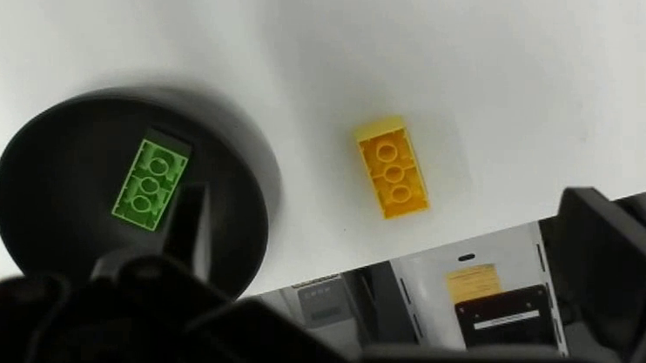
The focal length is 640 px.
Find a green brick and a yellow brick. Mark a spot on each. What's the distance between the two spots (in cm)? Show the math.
Green brick: at (151, 181), depth ≈ 43.5 cm
Yellow brick: at (393, 173), depth ≈ 42.4 cm
Difference across the image ≈ 16.2 cm
Depth difference = 43.5 − 42.4 = 1.1 cm
Total distance = √(difference across the image² + depth difference²) = √(16.2² + 1.1²) = 16.2 cm
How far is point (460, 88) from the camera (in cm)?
40.1
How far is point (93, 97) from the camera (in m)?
0.380
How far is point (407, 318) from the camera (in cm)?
106.6
